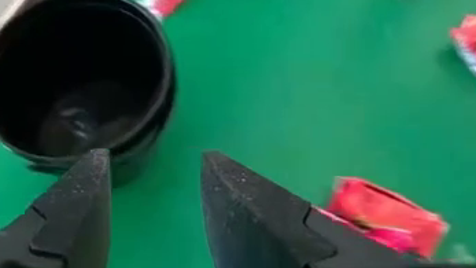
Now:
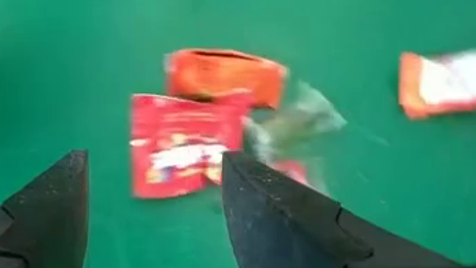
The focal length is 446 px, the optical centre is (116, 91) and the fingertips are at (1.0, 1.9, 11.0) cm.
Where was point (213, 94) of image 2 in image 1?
[370, 224]
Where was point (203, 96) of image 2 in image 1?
[361, 223]
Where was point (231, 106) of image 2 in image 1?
[386, 240]
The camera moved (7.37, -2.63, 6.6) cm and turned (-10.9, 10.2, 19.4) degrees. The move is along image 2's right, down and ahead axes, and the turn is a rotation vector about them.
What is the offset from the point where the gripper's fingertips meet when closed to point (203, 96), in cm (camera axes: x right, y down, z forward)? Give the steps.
Same point in image 1: (361, 223)
Lens distortion: small
Corrected for the turn = (361, 223) rotated by (10.9, -10.2, -19.4) degrees = (276, 63)
Disparity in x = 276 - 203 = 73 px
Pixels from centre = 276 - 116 = 160 px
Depth = (focal length * move right - pixels from centre * move ahead) / disparity = (446 * 7.37 - 160 * 6.6) / 73 = (3287.02 - 1056) / 73 = 2231.02 / 73 = 30.6 cm
Right of the camera = (x - centre x) * depth / focal length = (203 - 116) * 30.6 / 446 = 6.0 cm
Down from the camera = (y - centre y) * depth / focal length = (96 - 91) * 30.6 / 446 = 0.3 cm
From the fingertips = (right, down, depth) - fingertips = (6.0, 0.3, 30.6) - (1.0, 1.9, 11.0) = (5.0, -1.6, 19.6) cm
If I closed now, would that point be between the fingertips? no
